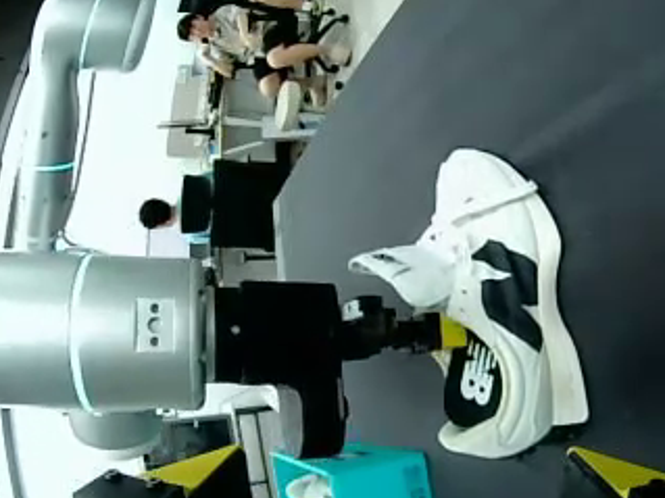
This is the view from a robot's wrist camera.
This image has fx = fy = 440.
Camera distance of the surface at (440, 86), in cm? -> Estimated at 52.2 centimetres.
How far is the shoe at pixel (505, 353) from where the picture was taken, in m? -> 0.306 metres, roughly.
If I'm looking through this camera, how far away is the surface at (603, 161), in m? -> Roughly 0.303 metres from the viewpoint.
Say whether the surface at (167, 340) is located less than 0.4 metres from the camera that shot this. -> yep
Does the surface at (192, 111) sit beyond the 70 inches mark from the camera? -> yep
